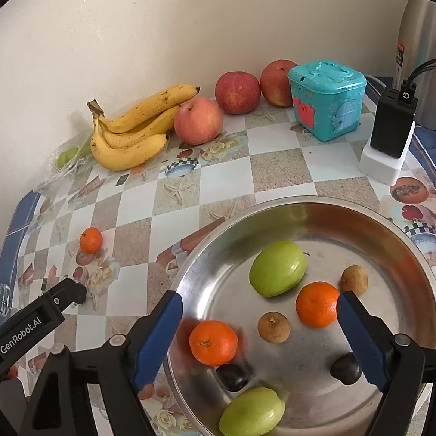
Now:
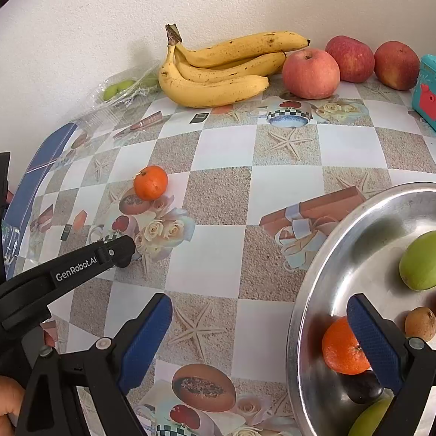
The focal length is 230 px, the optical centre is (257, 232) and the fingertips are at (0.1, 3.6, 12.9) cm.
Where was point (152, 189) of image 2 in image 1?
[91, 245]
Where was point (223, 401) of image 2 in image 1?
[147, 390]
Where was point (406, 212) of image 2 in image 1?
[259, 229]
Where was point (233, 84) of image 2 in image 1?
[140, 147]
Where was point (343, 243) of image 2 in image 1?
[195, 267]
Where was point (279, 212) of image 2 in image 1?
[167, 249]
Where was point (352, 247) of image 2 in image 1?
[209, 269]
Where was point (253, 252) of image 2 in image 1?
[152, 282]
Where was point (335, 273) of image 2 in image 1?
[197, 291]
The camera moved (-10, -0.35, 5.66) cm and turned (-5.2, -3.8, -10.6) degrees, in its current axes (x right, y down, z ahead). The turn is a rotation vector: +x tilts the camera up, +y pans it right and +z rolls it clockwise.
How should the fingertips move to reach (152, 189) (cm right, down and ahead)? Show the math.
In image 1: (91, 245)
Lens distortion: too large to triangulate
Depth ≈ 19.9 cm
Right of the camera ≈ -10.0 cm
Down from the camera ≈ -4.1 cm
From the fingertips = (right, down, depth) − fingertips = (-10.0, -4.1, 19.9) − (0.1, 3.6, 12.9) = (-10.1, -7.7, 7.0) cm
Between the fingers? no
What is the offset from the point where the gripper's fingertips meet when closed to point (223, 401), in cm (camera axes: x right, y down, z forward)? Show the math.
In image 1: (147, 390)
Lens distortion: too large to triangulate
Depth ≈ 13.4 cm
Right of the camera ≈ -2.5 cm
Down from the camera ≈ 12.4 cm
From the fingertips = (right, down, depth) − fingertips = (-2.5, 12.4, 13.4) − (0.1, 3.6, 12.9) = (-2.6, 8.8, 0.5) cm
Between the fingers? no
